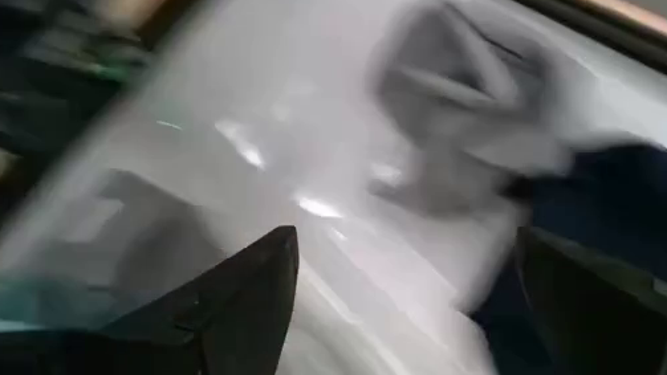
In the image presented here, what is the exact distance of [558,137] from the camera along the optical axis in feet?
0.91

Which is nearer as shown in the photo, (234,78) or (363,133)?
(363,133)

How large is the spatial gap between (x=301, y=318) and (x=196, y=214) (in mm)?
158

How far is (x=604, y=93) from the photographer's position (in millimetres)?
322

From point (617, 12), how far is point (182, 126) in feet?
1.45

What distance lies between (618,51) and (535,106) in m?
0.12

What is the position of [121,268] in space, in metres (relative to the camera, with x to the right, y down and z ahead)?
(-0.219, 0.084, 0.469)

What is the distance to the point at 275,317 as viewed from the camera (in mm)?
90

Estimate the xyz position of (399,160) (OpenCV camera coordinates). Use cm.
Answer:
(5.7, -2.3, 36.4)

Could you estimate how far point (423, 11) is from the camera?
0.34 metres

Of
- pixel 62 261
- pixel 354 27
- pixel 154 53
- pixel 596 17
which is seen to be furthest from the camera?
pixel 154 53

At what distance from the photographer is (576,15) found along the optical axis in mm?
334

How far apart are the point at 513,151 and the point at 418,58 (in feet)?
0.41

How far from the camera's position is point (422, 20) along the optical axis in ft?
1.11

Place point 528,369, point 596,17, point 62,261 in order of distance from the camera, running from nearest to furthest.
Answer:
point 528,369, point 596,17, point 62,261

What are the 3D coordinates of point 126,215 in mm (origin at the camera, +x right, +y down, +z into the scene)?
(-219, 29, 478)

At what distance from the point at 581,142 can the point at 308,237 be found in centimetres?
23.7

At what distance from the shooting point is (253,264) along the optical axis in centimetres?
8.3

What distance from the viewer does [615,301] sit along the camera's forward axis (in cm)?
6.6

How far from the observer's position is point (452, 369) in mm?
315

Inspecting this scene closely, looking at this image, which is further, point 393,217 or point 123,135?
point 123,135

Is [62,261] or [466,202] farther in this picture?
[62,261]

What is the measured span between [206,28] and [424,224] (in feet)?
1.22
